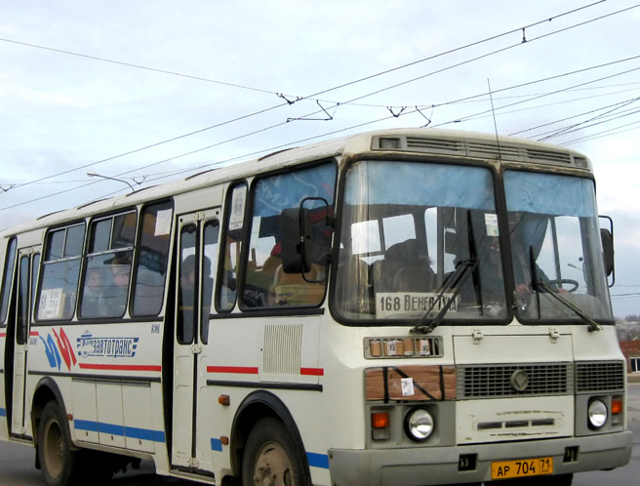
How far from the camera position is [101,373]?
391 inches

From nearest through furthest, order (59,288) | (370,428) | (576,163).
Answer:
(370,428) < (576,163) < (59,288)

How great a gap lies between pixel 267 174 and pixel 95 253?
3280mm

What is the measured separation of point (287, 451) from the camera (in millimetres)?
7145

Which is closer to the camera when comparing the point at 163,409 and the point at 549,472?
the point at 549,472

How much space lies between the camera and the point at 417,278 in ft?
22.6

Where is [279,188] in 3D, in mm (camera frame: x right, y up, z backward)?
(-296, 396, -7726)

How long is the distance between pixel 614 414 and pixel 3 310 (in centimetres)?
768

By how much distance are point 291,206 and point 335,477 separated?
201 cm

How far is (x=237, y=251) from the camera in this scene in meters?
8.03

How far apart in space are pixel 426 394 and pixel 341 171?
1.56 metres

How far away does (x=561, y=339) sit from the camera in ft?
24.0

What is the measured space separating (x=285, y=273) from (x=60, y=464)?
4847mm

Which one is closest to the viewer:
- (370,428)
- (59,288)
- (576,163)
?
(370,428)

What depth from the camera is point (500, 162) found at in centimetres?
751

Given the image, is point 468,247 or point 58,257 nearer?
point 468,247

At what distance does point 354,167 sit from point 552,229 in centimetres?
165

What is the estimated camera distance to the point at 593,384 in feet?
24.3

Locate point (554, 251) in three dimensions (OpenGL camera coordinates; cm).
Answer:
(169, -6, -755)

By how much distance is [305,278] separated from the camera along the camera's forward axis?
7062 mm

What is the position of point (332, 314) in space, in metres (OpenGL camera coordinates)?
(0.08, -0.46, -6.74)

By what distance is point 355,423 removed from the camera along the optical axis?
6.51m

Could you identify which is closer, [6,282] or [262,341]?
[262,341]
